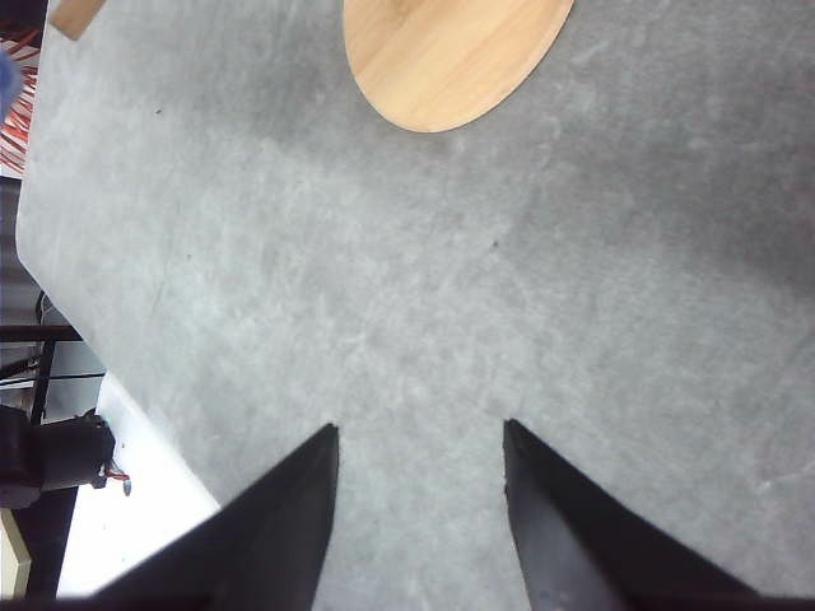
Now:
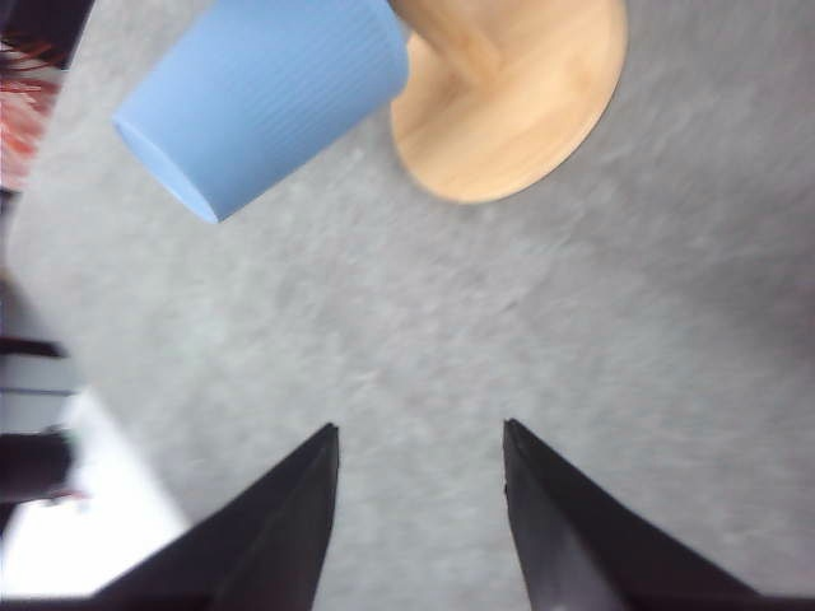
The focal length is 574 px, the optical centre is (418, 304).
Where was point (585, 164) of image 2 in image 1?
[557, 71]
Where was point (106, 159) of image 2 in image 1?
[88, 140]
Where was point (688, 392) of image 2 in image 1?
[692, 323]
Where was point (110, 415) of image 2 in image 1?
[132, 398]
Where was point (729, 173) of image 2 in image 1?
[722, 57]
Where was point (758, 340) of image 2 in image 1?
[769, 255]
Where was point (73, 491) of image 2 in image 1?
[113, 474]
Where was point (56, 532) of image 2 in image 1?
[105, 513]
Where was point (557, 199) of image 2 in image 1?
[530, 117]
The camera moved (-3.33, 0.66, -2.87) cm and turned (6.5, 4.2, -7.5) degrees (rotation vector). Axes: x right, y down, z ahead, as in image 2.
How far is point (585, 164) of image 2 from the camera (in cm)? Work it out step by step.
Match in image 1: (557, 71)
Lens distortion: small
With the camera's turn undone = (557, 71) rotated by (-6.5, -4.2, 7.5) degrees = (532, 163)
Shift in x = 532 - 585 = -53 px
Pixels from centre = 532 - 418 = 114 px
Depth = (focal length * move right - pixels from centre * move ahead) / shift = (574 * (-3.33) - 114 * (-2.87)) / (-53) = (-1911.42 - (-327.18)) / (-53) = -1584.24 / (-53) = 29.9 cm
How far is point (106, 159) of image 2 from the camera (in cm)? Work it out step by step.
Match in image 1: (88, 140)
Lens distortion: small
With the camera's turn undone = (88, 140) rotated by (-6.5, -4.2, 7.5) degrees = (62, 158)
Shift in x = 62 - 106 = -44 px
Pixels from centre = 62 - 418 = -356 px
Depth = (focal length * move right - pixels from centre * move ahead) / shift = (574 * (-3.33) - (-356) * (-2.87)) / (-44) = (-1911.42 - 1021.72) / (-44) = -2933.14 / (-44) = 66.7 cm
